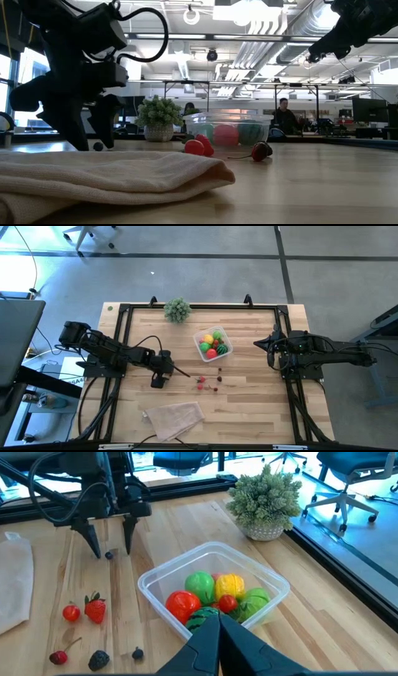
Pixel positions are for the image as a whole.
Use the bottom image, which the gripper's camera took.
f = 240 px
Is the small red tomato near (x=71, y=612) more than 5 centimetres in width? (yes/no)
No.
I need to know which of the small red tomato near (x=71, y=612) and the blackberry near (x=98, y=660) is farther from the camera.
small red tomato
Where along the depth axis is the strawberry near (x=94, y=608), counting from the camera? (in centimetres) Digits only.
37.1
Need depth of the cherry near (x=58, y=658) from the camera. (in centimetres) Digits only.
31.9
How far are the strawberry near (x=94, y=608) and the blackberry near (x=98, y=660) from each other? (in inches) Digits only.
3.5
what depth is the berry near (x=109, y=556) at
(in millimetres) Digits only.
501
